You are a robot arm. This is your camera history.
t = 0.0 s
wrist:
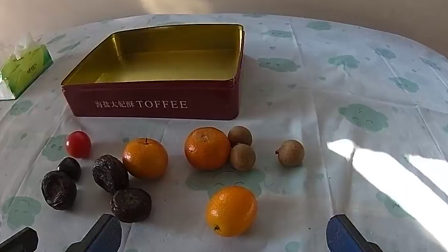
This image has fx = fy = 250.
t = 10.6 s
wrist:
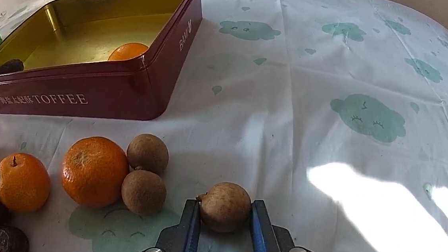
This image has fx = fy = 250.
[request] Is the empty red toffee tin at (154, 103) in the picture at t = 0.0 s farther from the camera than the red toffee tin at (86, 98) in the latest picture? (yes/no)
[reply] yes
